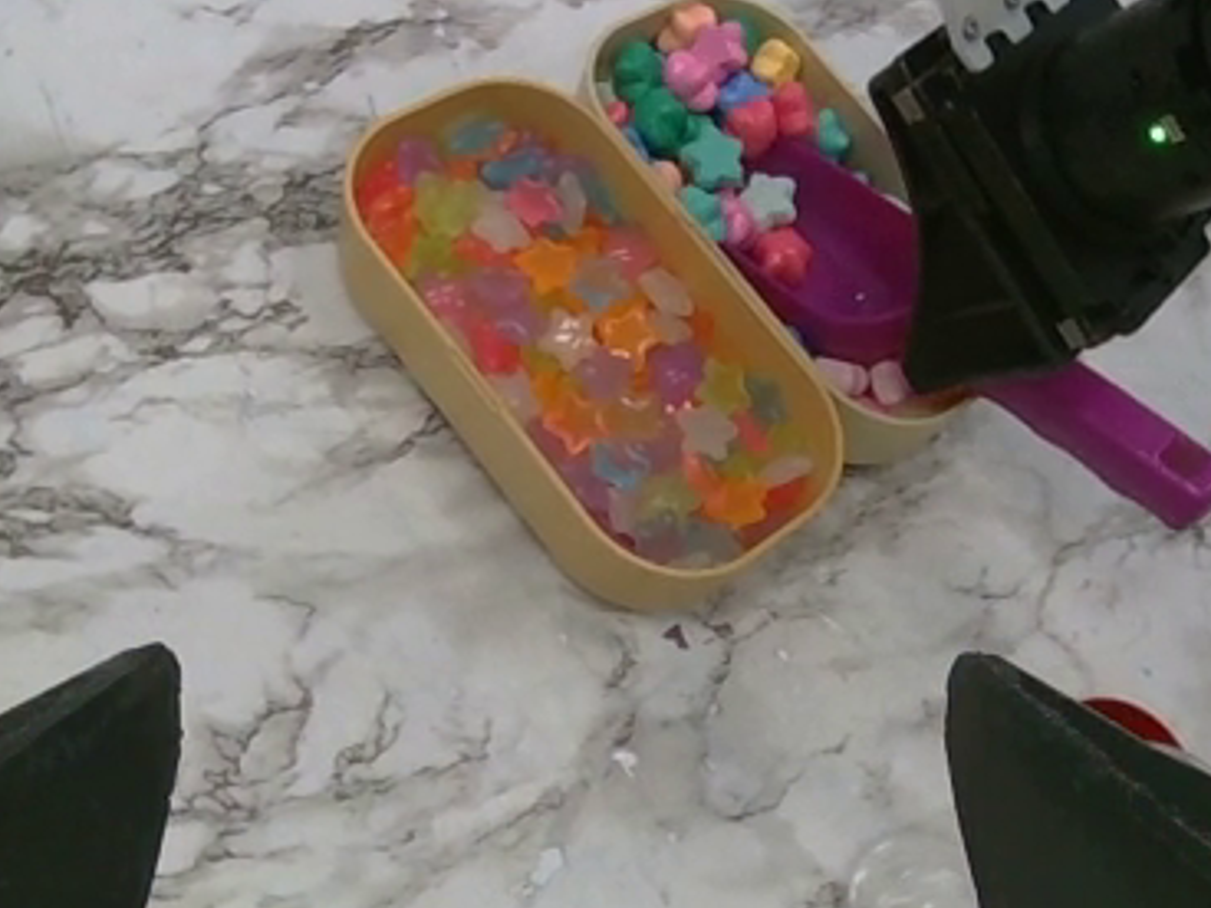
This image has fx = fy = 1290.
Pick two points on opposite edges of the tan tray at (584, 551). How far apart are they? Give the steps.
True size ≈ 11.0 cm
Edge pixels: (456, 430), (703, 238)
Apparent size = √((703 − 456)² + (430 − 238)²) = 313 px
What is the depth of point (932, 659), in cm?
45.5
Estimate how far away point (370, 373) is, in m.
0.435
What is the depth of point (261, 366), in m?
0.425
